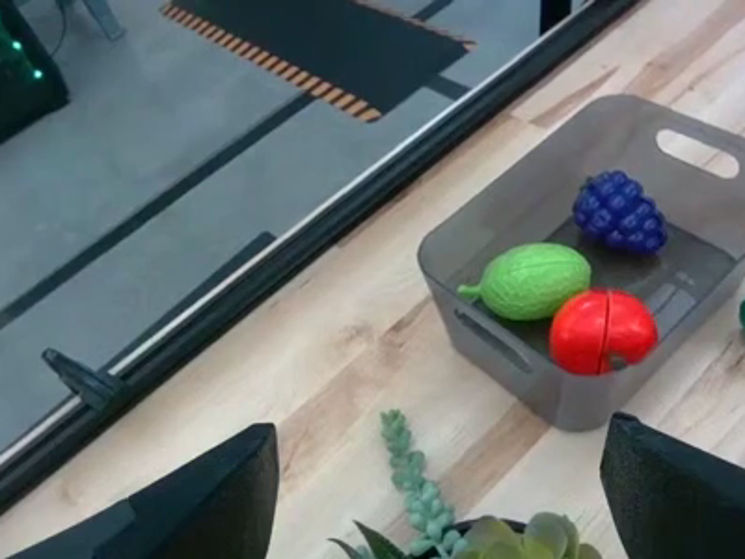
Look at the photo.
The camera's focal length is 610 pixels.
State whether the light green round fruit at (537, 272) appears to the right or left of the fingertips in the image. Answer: right
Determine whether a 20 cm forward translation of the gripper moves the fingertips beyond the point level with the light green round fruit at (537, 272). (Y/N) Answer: N.
